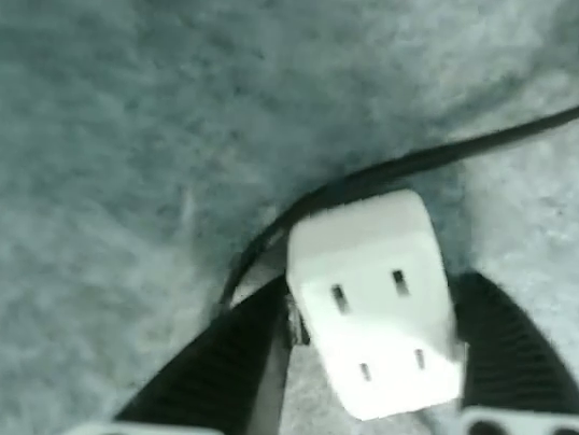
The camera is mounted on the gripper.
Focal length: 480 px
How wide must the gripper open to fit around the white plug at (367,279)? 1.2 in
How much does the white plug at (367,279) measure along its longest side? Around 1.9 in, longest side.
